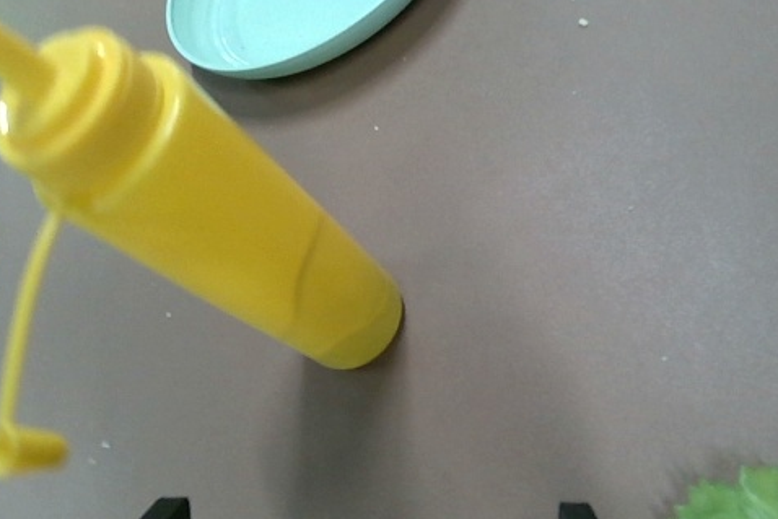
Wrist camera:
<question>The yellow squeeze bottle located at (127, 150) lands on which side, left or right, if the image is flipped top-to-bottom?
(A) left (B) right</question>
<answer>(A)</answer>
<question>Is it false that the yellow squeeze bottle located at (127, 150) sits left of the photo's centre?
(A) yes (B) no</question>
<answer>(B)</answer>
